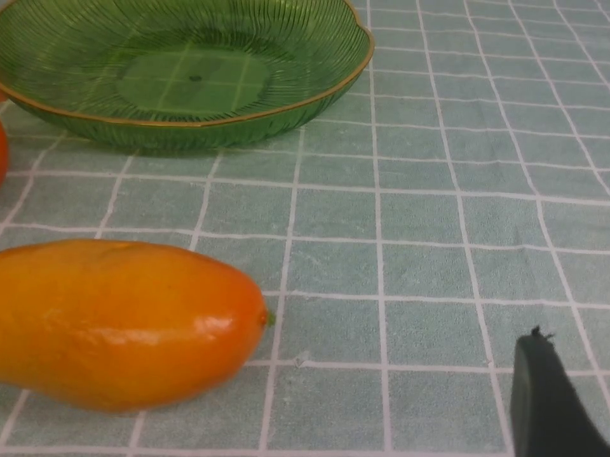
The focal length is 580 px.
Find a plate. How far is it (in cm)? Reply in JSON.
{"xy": [178, 127], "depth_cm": 31.0}
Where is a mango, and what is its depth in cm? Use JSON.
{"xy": [102, 320], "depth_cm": 19.0}
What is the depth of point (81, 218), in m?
0.300
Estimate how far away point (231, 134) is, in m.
0.330
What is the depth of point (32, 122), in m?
0.358
